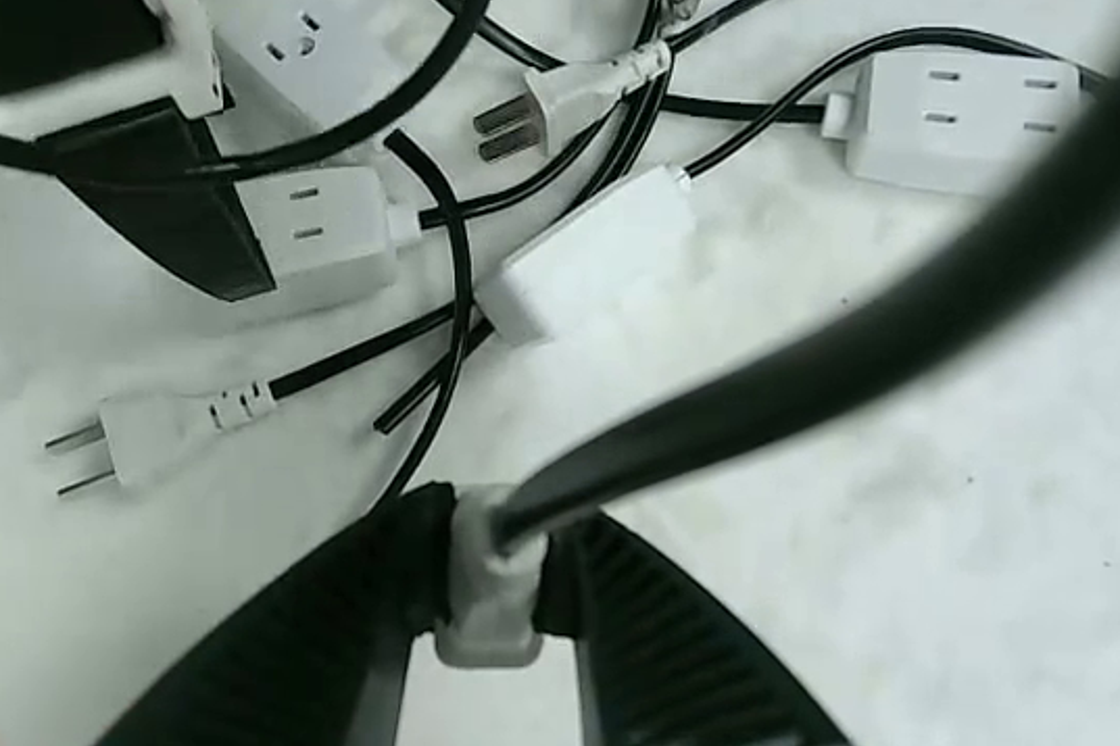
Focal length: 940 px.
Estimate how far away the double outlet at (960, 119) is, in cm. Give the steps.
Real size ≈ 3.3 cm
Edge pixels: (956, 192), (965, 53)
Apparent size = √((965 − 956)² + (192 − 53)²) = 139 px
Distance from the camera = focal length × real size / apparent size = 940 × 3.3 / 139 = 22.3 cm
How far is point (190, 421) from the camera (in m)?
0.226
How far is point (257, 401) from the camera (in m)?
0.227
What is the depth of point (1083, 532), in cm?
21.2
